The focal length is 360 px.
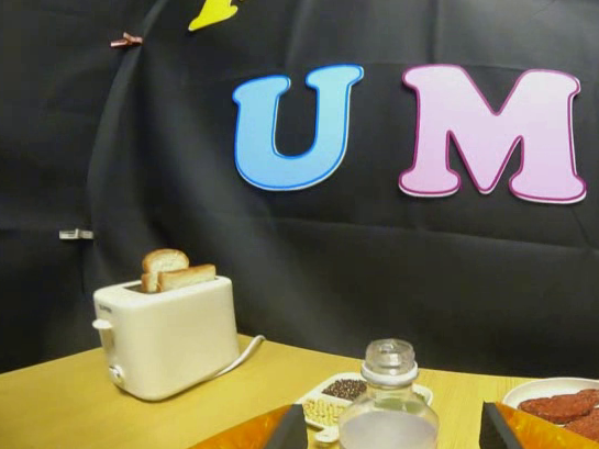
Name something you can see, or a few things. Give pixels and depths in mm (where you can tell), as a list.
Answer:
- cream toaster (167,336): 431 mm
- yellow table (17,413)

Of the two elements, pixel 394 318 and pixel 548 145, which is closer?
pixel 548 145

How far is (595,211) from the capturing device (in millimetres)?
466

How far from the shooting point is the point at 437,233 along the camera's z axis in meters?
0.600

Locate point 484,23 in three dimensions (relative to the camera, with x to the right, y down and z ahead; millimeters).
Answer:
(337, -504, 572)

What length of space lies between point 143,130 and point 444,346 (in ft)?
3.460

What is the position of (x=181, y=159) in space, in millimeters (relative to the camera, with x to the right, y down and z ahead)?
(-318, -197, 909)

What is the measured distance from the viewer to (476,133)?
57.3cm

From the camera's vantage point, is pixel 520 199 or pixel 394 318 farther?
pixel 394 318

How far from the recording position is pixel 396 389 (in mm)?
154

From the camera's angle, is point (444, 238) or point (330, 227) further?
point (330, 227)

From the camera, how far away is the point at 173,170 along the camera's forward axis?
3.032 feet

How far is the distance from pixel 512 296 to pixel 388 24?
702 mm

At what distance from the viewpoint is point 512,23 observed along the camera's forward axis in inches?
21.41

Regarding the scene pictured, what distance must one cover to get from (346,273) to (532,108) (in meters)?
0.507

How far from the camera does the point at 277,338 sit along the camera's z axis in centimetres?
75.2

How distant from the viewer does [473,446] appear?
10.33 inches

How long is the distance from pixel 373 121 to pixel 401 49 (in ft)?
0.650
